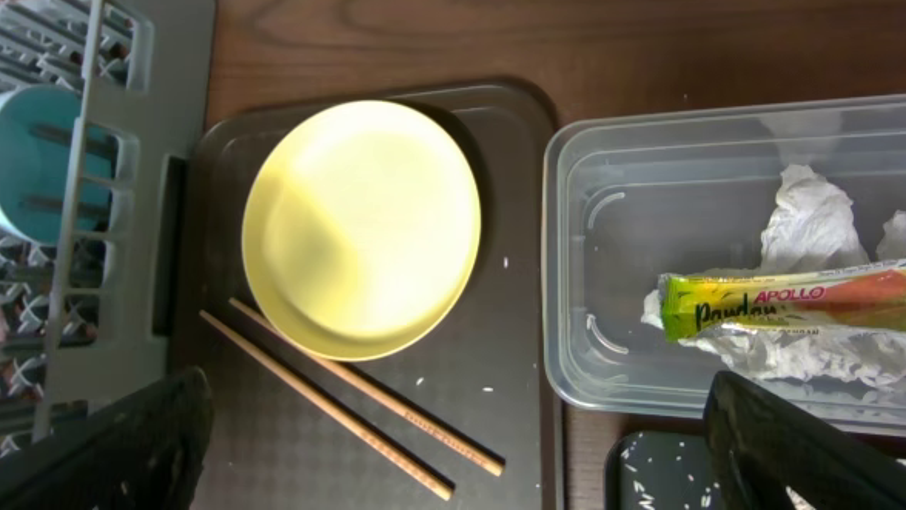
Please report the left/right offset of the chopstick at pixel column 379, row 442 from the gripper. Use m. left 0.051 m
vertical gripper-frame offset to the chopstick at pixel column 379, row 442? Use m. down 0.205 m
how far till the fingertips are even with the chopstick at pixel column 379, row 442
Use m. 0.180 m
